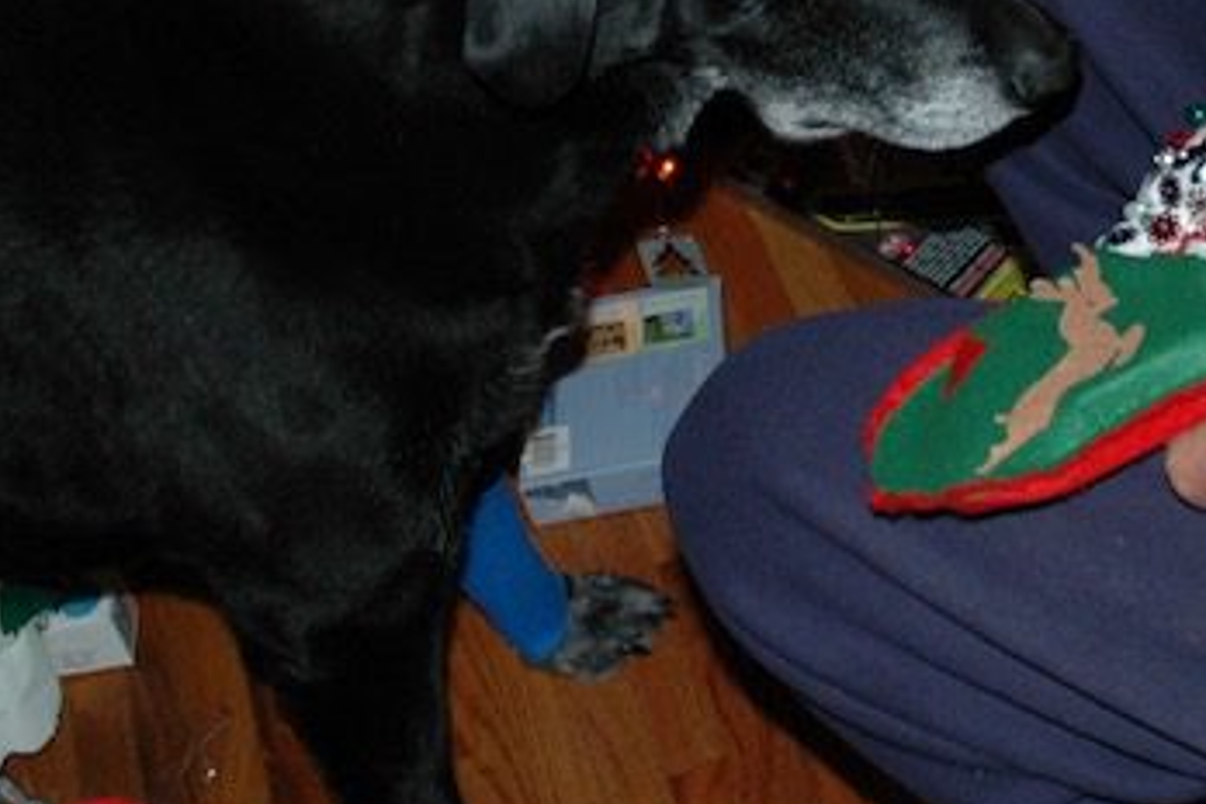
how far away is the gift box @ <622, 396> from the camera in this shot 1.62 m
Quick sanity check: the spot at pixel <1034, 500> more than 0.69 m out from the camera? yes
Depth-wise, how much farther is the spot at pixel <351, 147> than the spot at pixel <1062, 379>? 0.22 m
